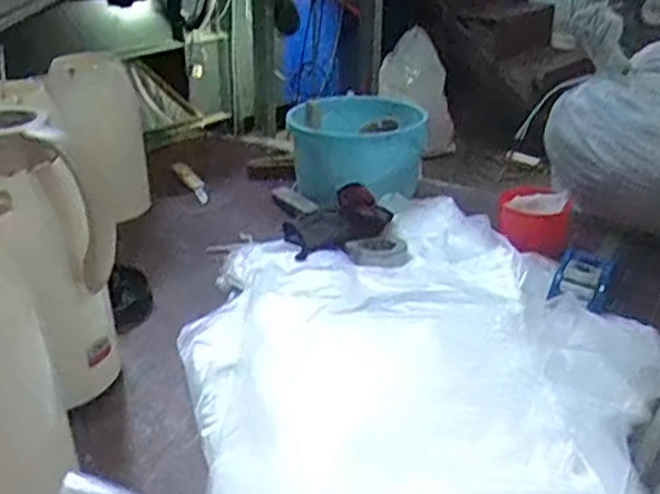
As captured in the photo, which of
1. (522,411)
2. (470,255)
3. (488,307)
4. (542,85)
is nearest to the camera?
(522,411)

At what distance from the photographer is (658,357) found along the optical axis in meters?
0.71

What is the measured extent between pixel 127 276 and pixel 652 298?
730 millimetres

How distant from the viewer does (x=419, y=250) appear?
3.027 ft

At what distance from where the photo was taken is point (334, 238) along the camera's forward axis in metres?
0.96

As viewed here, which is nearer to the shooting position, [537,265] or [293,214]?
[537,265]

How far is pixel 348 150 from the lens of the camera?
43.28 inches

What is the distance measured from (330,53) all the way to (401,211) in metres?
1.87

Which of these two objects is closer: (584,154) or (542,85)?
(584,154)

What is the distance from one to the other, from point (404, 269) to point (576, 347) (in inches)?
9.71

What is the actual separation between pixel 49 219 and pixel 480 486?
17.05 inches

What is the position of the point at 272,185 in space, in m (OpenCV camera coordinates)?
(-0.096, -0.103, 1.211)

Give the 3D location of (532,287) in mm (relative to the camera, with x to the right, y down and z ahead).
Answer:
(235, 47, 840)

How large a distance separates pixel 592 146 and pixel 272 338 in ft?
1.89

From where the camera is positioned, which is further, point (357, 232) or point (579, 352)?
point (357, 232)

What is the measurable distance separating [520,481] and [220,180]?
0.78 metres

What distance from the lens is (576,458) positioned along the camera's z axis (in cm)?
60.8

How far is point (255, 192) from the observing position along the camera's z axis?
47.15 inches

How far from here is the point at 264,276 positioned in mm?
868

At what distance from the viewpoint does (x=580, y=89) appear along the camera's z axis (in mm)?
1105

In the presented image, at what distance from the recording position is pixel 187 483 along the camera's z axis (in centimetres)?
61.5

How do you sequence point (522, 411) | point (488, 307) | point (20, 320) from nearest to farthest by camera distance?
1. point (20, 320)
2. point (522, 411)
3. point (488, 307)

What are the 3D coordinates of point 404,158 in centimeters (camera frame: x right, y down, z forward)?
(11.1, -13.2, 107.9)
